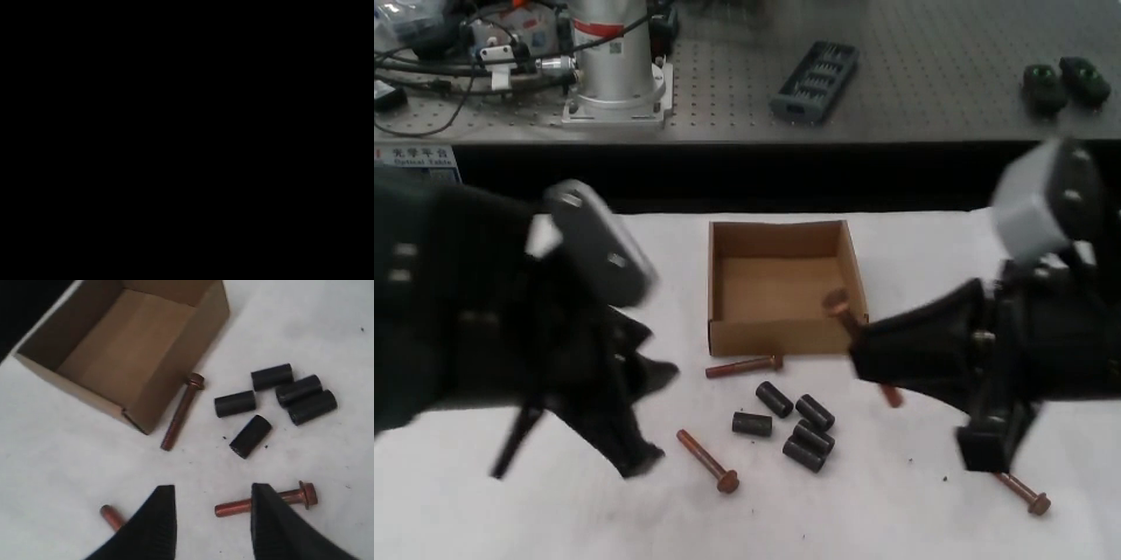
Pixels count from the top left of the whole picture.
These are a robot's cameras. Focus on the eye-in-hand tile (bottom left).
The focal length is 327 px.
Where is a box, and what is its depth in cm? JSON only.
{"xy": [128, 341], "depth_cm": 36.8}
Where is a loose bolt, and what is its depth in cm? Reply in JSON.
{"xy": [237, 507], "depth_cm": 25.2}
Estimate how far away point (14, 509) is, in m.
0.30
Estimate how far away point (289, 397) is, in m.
0.28
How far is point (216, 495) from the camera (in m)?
0.27
